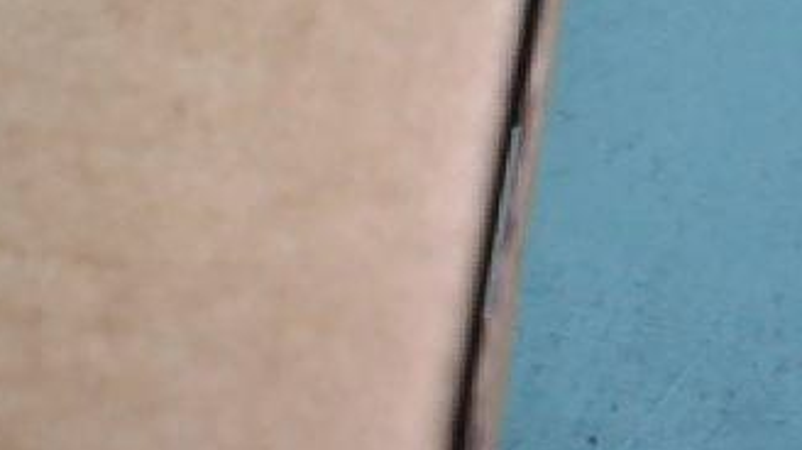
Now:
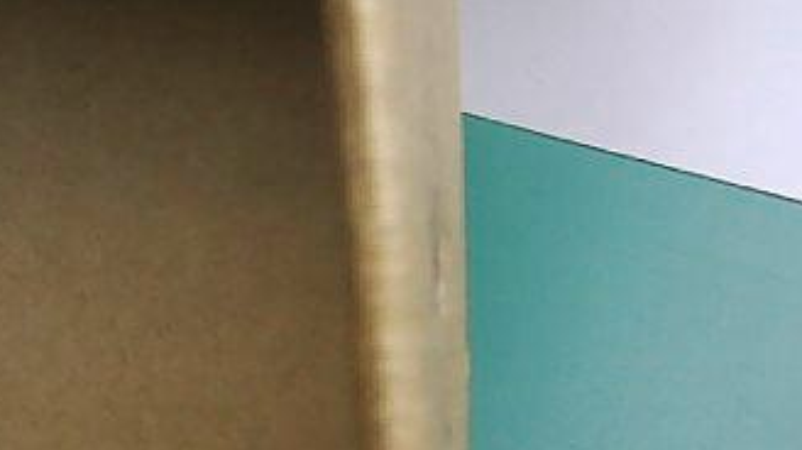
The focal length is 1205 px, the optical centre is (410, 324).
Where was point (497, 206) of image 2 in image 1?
out of view
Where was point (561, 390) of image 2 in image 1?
out of view
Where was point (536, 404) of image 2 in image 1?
out of view
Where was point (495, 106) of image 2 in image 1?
out of view
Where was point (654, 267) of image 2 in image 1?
out of view
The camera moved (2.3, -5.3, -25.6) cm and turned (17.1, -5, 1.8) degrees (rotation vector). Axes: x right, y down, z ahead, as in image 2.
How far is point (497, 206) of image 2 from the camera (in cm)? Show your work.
Same point in image 1: out of view, so can't triangulate
Depth ~ 66.6 cm
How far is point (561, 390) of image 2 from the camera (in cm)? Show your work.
Same point in image 1: out of view, so can't triangulate
Depth ~ 59.3 cm
